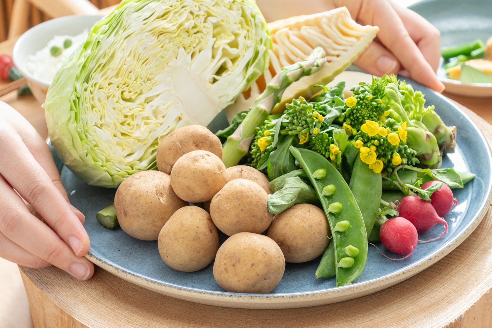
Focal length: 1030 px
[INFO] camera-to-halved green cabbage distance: 27.9 in
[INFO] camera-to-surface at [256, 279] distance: 23.3 in
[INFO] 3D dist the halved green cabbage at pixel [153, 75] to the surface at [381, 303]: 8.9 in
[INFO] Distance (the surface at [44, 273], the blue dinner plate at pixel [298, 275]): 6.2 in
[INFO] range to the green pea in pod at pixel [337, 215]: 25.0 in
